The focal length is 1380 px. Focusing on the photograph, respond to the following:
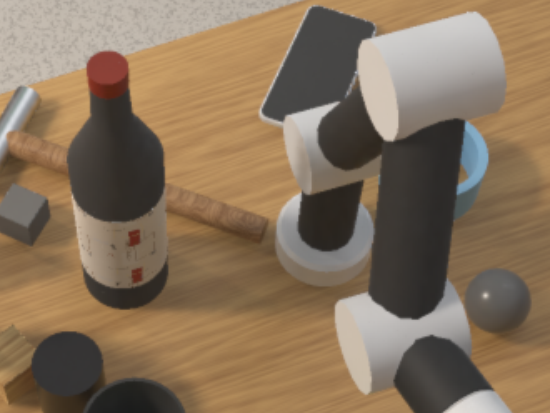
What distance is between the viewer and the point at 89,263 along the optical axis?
1158 millimetres

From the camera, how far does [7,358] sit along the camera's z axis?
1.130m

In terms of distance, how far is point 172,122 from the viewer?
131.3cm

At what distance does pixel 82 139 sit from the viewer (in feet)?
3.396

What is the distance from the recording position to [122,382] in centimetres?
107.3

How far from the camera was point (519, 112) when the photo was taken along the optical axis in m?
1.338
